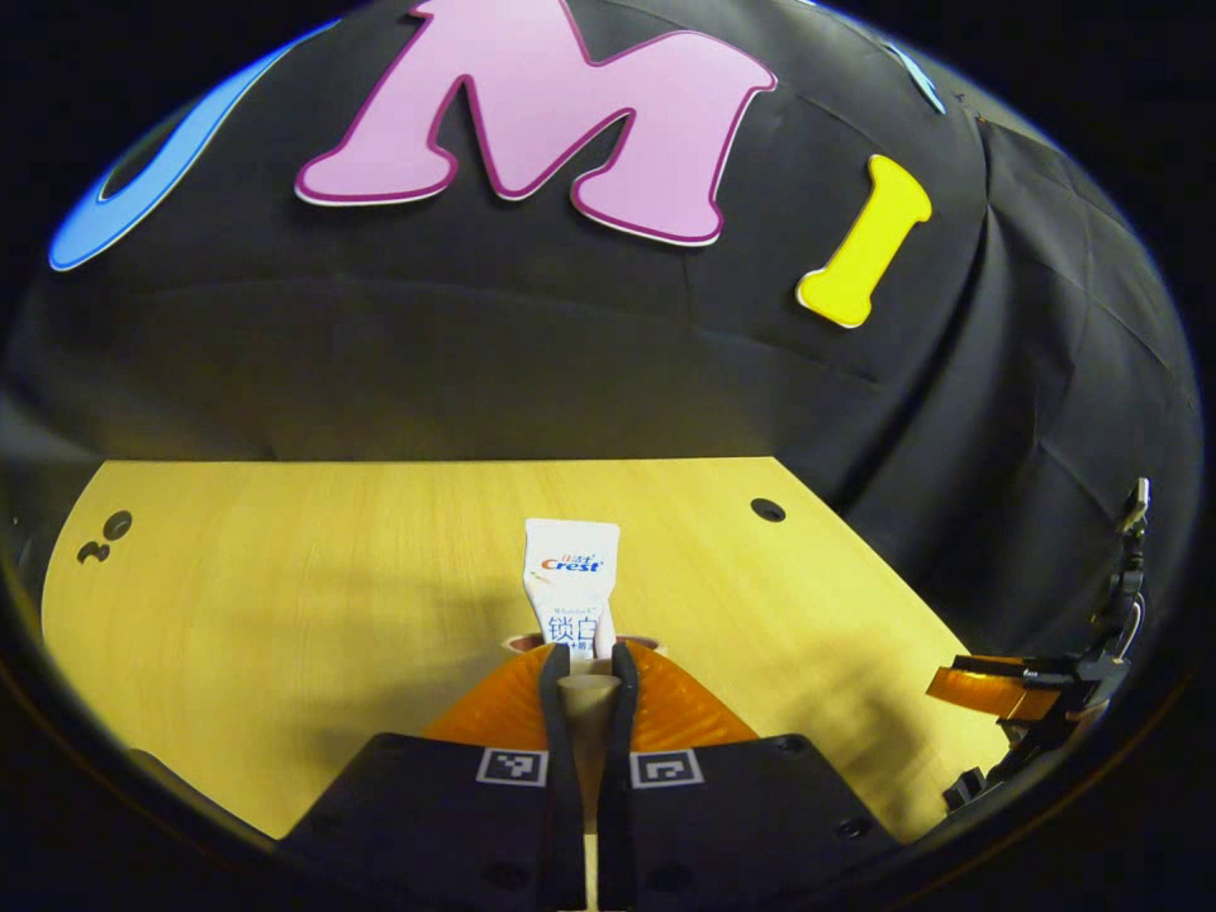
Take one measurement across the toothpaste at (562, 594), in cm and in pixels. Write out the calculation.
Real span ≈ 3.3 cm
Opposite edges: (526, 593), (610, 596)
Span in the image = √((610 − 526)² + (596 − 593)²) = 84 px
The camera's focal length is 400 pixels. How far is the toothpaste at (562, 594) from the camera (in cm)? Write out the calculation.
Depth = focal length × real span / span in the image = 400 × 3.3 / 84 = 15.7 cm
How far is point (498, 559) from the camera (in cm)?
37.3
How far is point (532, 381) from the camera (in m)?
0.414
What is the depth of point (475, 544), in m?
0.382
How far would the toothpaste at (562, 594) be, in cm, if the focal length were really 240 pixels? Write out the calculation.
Depth = focal length × real span / span in the image = 240 × 3.3 / 84 = 9.4 cm
